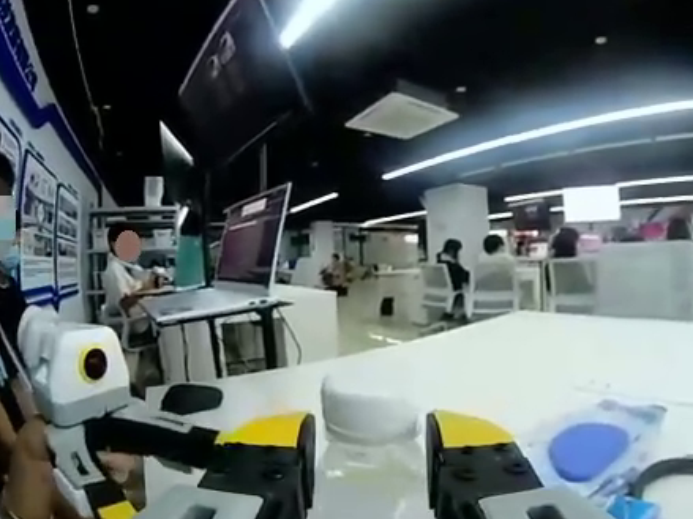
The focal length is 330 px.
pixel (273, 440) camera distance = 8.5 centimeters.
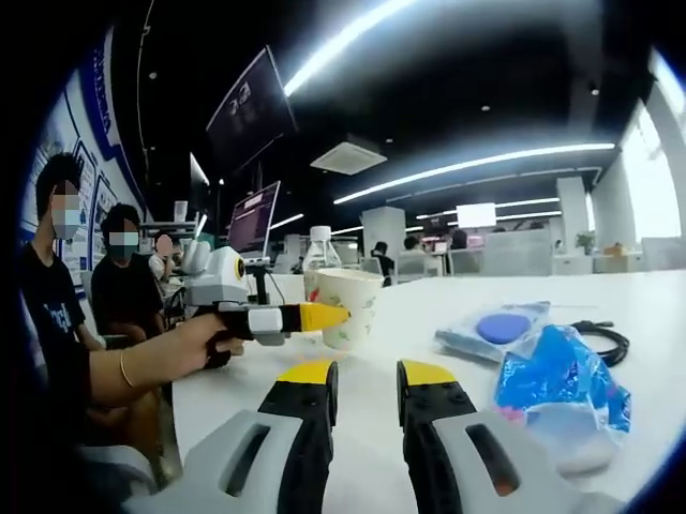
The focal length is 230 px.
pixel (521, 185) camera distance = 415.9 centimeters.
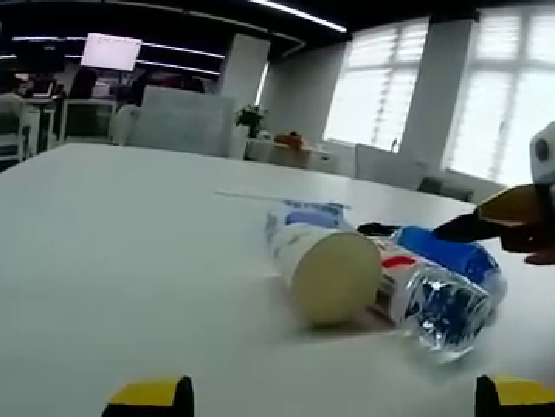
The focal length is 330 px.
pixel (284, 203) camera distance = 54.7 centimeters.
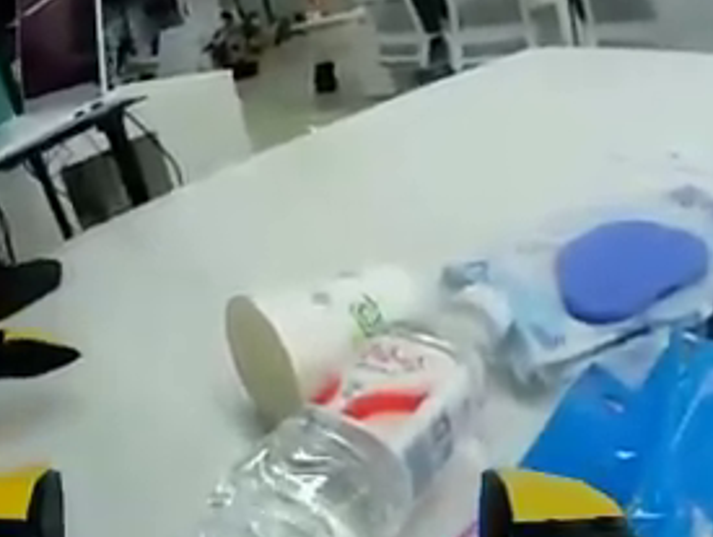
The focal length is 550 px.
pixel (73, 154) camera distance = 165.5 centimeters.
